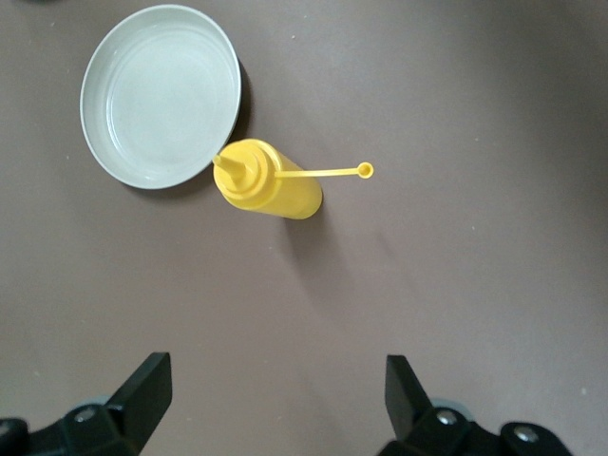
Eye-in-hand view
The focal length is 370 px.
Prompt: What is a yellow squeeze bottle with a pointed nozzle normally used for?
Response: Dispensing sauces such as mustard

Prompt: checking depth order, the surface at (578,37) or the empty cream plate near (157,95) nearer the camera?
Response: Going with the surface at (578,37).

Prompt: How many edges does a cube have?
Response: Twelve edges

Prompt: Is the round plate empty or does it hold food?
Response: The plate is empty.

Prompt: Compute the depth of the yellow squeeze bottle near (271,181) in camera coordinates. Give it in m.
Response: I'd estimate 0.238 metres.

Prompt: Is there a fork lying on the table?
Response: No, there is no fork on the table.

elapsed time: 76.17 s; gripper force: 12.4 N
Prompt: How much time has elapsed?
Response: 76.17 s

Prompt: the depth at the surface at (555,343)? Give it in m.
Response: 0.320 metres.

